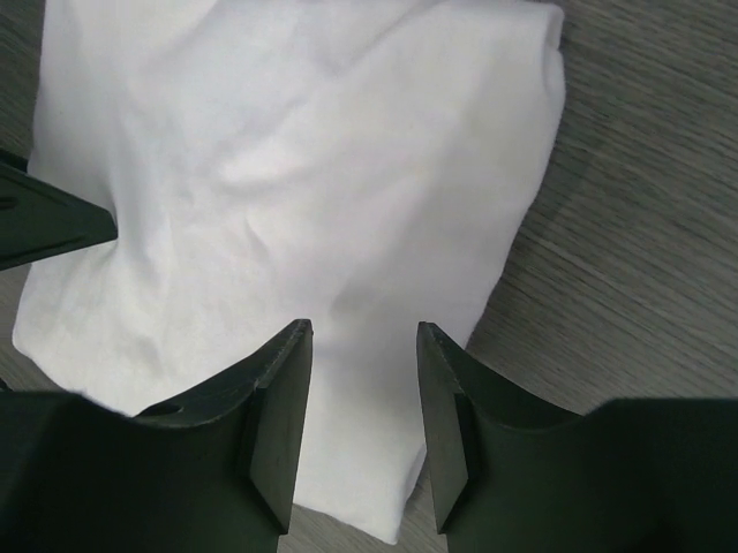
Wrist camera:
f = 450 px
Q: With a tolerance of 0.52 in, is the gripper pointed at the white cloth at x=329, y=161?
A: no
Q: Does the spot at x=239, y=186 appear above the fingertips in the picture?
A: Yes.
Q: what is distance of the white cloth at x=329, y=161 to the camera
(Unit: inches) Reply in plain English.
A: 6.5 in, roughly.
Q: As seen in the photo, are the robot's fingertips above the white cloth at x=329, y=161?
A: No.
